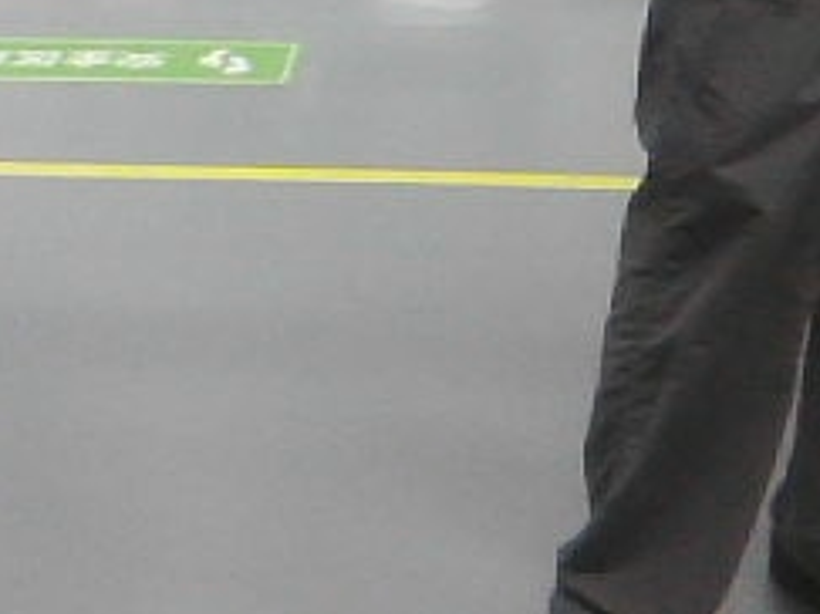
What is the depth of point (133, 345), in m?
2.16
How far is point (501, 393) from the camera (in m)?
1.98
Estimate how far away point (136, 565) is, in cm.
172.9
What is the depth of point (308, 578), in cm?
168.3
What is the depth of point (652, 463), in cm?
135.6
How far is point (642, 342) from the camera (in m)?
1.35
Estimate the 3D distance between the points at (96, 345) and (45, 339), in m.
0.08
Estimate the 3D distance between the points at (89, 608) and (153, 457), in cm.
26.6
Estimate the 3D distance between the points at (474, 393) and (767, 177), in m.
0.77
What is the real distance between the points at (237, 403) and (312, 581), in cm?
37.9
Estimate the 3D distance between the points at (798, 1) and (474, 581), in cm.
69.5
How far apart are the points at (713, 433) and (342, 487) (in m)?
0.56
